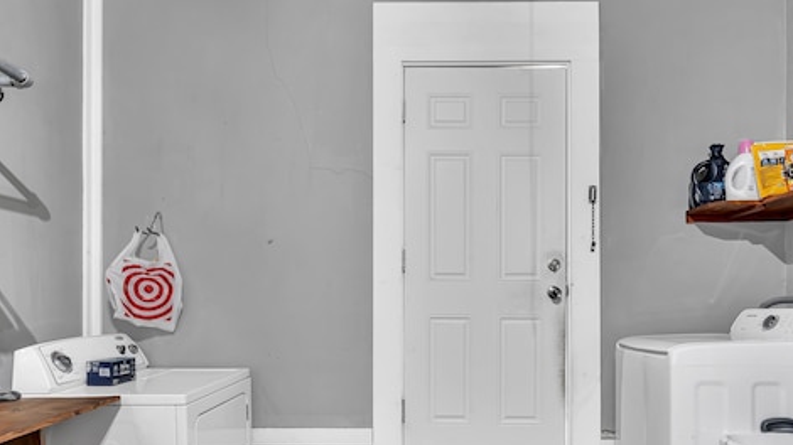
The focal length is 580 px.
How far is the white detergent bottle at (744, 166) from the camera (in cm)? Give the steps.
Edge pixels: (743, 140), (750, 200)
Physical span ≈ 23.4 cm
Span in the image = √((750 - 743)² + (200 - 140)²) = 60 px
Depth = focal length · physical span / span in the image = 580 · 23.4 / 60 = 226.2 cm
